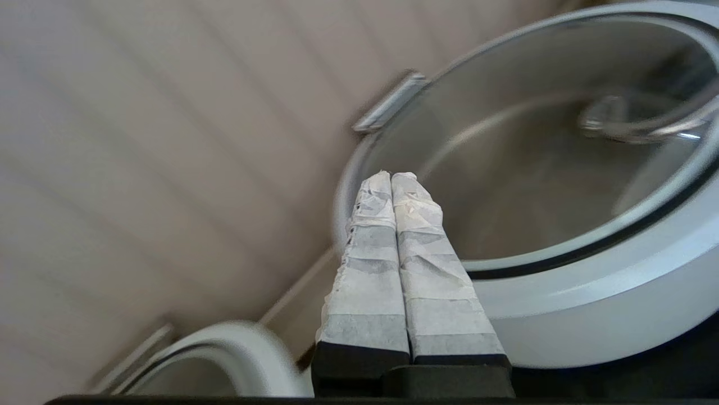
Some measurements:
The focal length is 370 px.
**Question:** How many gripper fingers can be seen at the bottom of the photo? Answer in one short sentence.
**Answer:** There are two gripper fingers.

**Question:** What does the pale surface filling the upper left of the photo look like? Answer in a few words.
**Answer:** Pale panelling with parallel lines

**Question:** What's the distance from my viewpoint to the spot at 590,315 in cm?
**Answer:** 20.4

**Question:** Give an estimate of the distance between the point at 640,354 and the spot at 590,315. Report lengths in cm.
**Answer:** 9.6

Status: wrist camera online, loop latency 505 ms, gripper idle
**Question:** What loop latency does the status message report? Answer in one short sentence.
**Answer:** The reported loop latency is 505 ms.

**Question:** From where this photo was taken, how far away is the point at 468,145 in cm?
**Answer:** 44.0

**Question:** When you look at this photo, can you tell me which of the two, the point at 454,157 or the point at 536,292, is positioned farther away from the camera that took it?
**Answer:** point at 454,157

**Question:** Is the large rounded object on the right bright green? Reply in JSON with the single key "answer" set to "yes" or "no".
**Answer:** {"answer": "no"}

